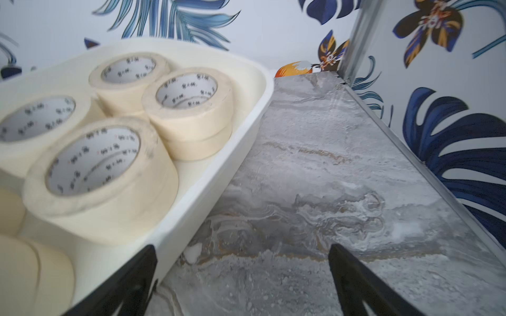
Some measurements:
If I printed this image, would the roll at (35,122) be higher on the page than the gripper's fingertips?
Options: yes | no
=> yes
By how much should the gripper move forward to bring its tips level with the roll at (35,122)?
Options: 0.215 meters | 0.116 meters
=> 0.116 meters
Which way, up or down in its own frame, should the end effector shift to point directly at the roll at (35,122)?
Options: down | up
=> up
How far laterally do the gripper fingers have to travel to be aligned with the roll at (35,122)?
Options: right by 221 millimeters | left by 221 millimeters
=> left by 221 millimeters
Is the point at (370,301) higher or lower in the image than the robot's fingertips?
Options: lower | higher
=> lower
